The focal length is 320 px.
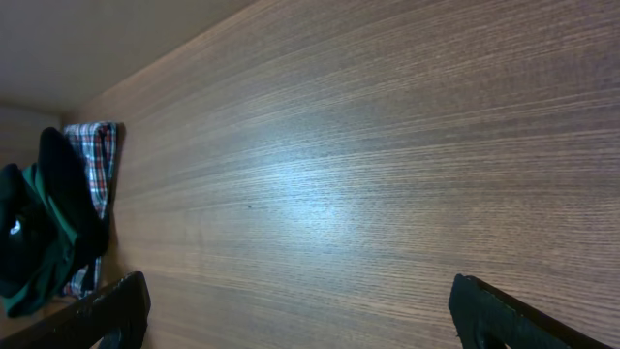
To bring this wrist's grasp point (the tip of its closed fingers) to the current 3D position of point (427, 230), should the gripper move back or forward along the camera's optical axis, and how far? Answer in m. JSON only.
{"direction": "forward", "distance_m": 0.172}

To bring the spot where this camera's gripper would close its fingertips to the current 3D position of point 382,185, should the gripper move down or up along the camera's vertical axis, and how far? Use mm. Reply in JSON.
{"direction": "up", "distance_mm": 24}

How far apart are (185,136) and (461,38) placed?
0.401 meters

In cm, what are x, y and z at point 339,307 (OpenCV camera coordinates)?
(3.2, 13.2, 30.8)

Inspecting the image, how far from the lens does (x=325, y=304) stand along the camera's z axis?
318 millimetres

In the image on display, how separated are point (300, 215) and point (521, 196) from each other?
0.672 ft

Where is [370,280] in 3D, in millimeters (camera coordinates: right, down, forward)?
(59, 100, 292)

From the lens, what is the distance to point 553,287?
0.214m

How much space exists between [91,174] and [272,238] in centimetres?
45.7

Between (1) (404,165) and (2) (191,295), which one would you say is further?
(2) (191,295)

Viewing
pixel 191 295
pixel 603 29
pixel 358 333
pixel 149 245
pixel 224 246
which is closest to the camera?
pixel 603 29

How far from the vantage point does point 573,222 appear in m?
0.211

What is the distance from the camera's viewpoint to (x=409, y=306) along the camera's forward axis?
26.9 cm

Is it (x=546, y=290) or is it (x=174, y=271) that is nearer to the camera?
(x=546, y=290)

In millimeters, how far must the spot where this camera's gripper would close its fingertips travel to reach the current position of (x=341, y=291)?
232

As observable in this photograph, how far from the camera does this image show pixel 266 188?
0.381 m

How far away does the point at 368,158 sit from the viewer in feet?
1.003

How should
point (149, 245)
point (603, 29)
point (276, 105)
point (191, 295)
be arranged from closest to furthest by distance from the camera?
point (603, 29)
point (276, 105)
point (191, 295)
point (149, 245)

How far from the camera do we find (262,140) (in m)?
0.393

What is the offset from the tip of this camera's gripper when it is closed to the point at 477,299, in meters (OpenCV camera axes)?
(0.045, -0.002, -0.012)

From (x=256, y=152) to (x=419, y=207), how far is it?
21.2 cm

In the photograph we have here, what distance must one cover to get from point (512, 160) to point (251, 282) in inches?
11.89

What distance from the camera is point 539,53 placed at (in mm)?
232

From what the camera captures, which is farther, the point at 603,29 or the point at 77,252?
the point at 77,252

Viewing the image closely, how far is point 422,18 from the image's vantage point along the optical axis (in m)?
0.287

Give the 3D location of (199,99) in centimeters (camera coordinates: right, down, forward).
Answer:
(-16.6, -11.5, 48.3)

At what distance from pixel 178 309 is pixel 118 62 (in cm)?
45.7
